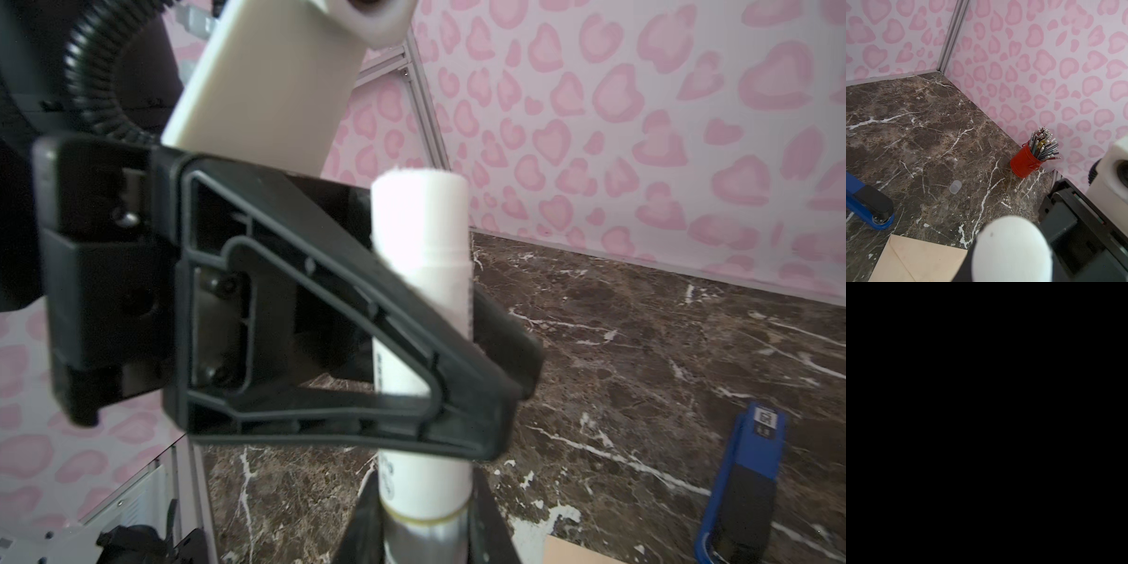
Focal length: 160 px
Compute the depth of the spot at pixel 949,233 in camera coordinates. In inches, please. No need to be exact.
Approx. 15 in
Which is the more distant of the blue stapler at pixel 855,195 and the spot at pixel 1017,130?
The spot at pixel 1017,130
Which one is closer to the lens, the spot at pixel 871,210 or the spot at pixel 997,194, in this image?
The spot at pixel 871,210
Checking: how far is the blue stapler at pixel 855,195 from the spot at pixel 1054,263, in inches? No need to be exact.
Approx. 14 in
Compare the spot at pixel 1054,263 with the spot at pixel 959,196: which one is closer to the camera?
The spot at pixel 1054,263
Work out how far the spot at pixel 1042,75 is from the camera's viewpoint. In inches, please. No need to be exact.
Approx. 24 in
